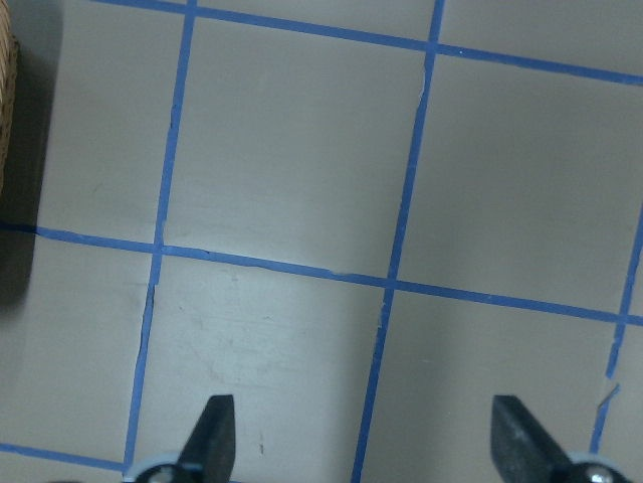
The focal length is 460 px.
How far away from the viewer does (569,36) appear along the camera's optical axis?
0.463 m

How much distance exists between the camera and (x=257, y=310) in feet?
1.604

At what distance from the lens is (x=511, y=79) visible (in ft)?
1.534

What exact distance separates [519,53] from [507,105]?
0.052 m

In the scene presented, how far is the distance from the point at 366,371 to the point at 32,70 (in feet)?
1.543

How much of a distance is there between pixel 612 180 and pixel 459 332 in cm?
21.8

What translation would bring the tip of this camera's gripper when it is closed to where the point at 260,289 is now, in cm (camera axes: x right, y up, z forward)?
(-8.0, 0.7, 32.7)

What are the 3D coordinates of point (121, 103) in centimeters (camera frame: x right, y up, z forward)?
(-21.3, 14.3, 48.2)

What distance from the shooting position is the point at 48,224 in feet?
1.614

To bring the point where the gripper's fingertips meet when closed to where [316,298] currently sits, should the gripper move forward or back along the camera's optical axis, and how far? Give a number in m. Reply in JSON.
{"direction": "forward", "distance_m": 0.326}

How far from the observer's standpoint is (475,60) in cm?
46.8

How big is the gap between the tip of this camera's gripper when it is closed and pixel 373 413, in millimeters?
354

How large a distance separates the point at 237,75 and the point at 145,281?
23.5 cm

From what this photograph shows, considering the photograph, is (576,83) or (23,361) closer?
(576,83)

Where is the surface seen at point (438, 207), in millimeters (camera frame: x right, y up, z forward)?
(116, 34, 477)

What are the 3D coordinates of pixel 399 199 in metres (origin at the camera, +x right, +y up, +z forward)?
(0.076, 0.042, 0.478)

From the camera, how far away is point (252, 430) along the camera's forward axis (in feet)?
1.626

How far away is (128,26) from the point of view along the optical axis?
1.568 feet

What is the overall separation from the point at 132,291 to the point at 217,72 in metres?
0.245

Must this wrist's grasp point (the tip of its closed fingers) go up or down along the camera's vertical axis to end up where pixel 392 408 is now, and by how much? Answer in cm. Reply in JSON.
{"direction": "down", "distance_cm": 11.7}

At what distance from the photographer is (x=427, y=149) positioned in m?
0.474

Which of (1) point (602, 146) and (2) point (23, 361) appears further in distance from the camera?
(2) point (23, 361)

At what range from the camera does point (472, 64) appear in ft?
1.536

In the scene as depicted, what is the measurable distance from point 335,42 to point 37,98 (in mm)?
316
